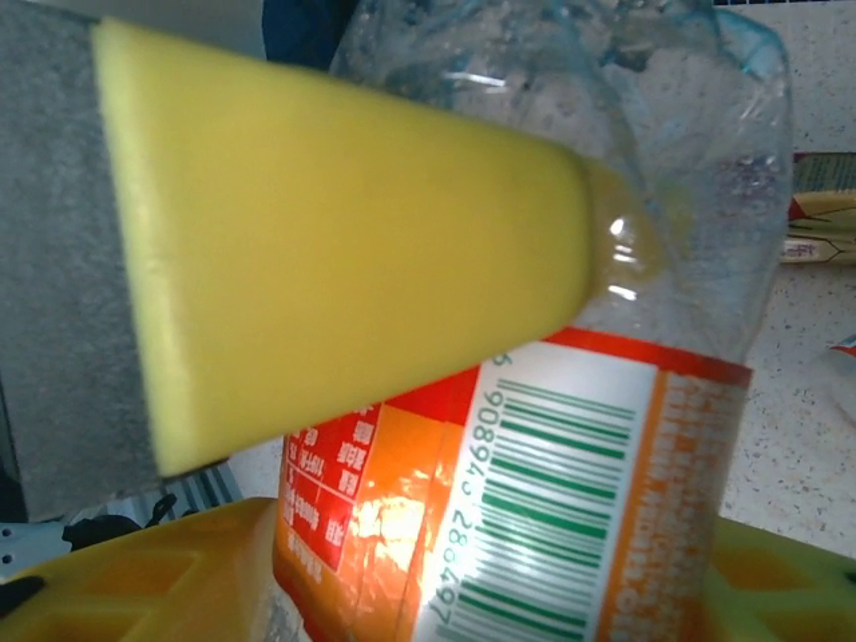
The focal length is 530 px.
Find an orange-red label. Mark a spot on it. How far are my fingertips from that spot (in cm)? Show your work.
Where the fingertips would meet: pixel (437, 520), depth ≈ 9.3 cm
Orange-red label: pixel (530, 495), depth ≈ 5.1 cm
Ahead = object depth - fingertip depth = 5.1 - 9.3 = -4.2 cm
Right of the fingertips ≈ 0.8 cm
Down from the fingertips ≈ -1.8 cm
Distance = sqrt(ahead^2 + right^2 + down^2) = sqrt((-4.2)^2 + 0.8^2 + (-1.8)^2) = 4.6 cm
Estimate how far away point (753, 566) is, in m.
0.070
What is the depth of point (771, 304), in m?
0.352
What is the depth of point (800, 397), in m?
0.315
